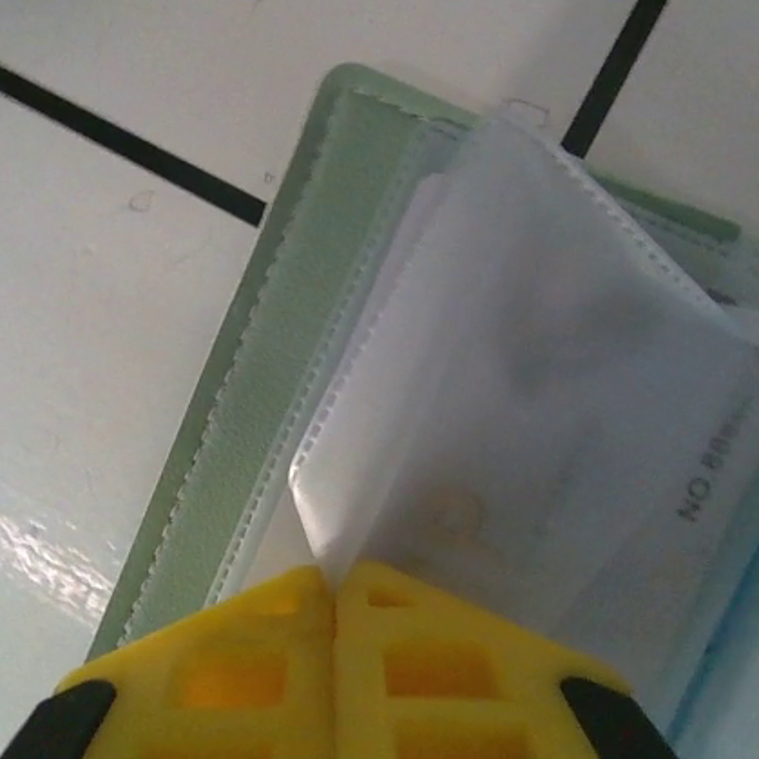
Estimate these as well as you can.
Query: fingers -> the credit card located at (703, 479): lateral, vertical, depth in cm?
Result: 4.9 to the right, 1.4 up, 0.8 forward
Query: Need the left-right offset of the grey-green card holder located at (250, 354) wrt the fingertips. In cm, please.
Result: 1.1 to the left
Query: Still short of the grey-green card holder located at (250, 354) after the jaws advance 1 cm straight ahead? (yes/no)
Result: yes
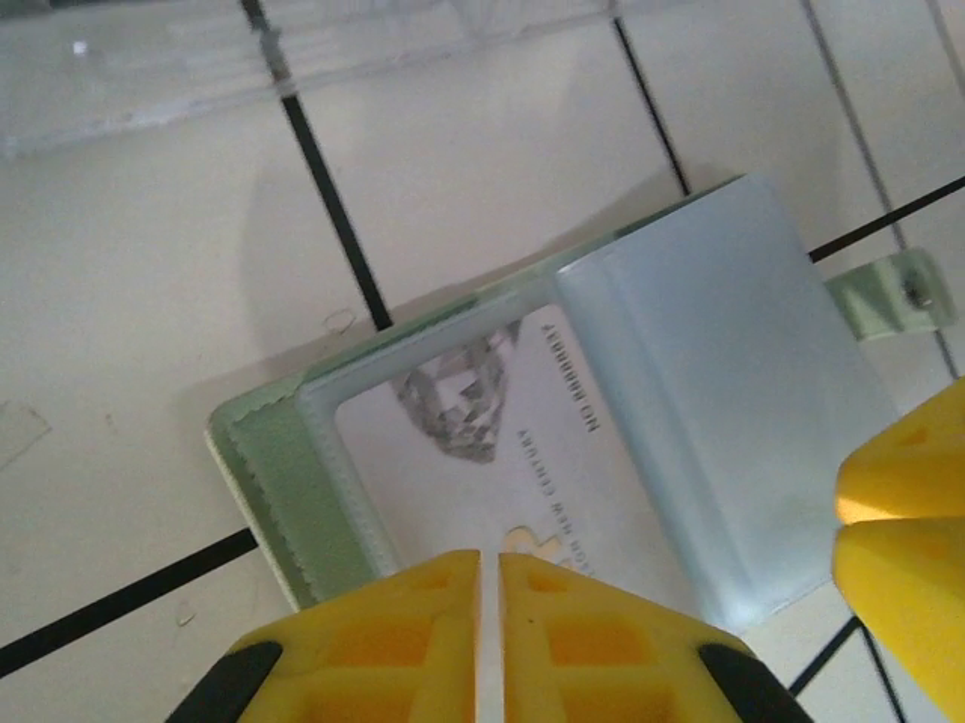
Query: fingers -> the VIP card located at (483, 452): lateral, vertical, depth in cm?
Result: 0.1 to the left, 0.5 up, 2.8 forward
